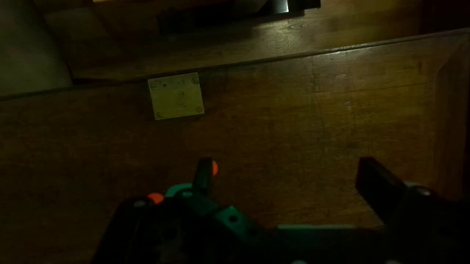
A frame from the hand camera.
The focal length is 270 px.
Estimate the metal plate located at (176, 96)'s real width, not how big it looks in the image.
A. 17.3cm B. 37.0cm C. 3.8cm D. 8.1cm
D
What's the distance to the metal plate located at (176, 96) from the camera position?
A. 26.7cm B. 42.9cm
B
